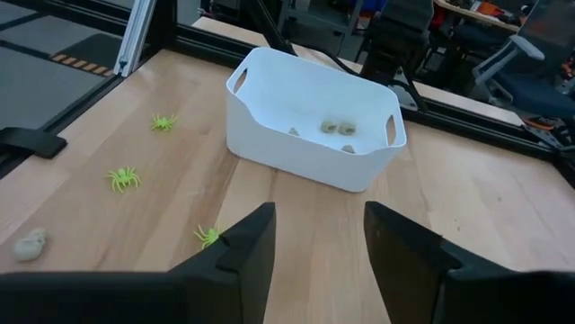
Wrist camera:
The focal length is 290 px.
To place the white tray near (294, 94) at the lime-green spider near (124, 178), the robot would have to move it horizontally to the left in the image.
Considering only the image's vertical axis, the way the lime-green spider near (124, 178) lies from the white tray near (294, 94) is down.
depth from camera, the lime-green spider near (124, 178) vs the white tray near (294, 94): closer
